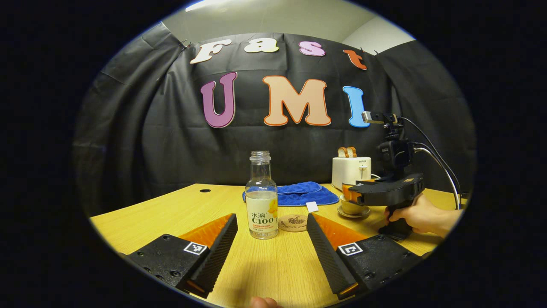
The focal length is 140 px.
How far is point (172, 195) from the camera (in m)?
0.435
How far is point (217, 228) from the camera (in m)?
0.104
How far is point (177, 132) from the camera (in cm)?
60.4
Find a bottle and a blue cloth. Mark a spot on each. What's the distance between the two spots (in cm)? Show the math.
Bottle: pixel (261, 187), depth ≈ 21.9 cm
Blue cloth: pixel (297, 193), depth ≈ 48.1 cm
Offset in the image plane ≈ 14.8 cm
Depth offset = 48.1 - 21.9 = 26.2 cm
Straight-line distance = √(offset in the image plane² + depth offset²) = √(14.8² + 26.2²) = 30.1 cm
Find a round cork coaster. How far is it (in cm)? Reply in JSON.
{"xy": [291, 223], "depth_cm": 28.9}
